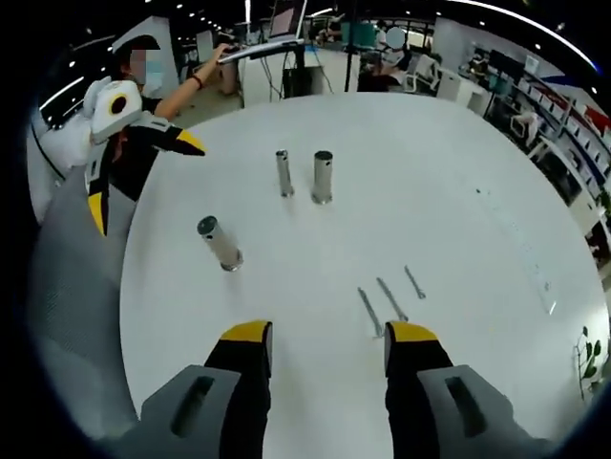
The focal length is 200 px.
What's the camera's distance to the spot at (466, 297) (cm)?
Estimated at 17.2 cm.
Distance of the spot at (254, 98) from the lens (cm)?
The camera is 159.4 cm from the spot at (254, 98).
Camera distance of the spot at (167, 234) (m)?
Looks like 0.224 m.
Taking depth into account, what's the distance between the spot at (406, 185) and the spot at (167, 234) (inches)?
Approximately 13.5 in.
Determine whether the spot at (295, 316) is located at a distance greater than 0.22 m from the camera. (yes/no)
no
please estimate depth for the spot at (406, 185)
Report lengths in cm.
Somewhere near 26.7 cm.
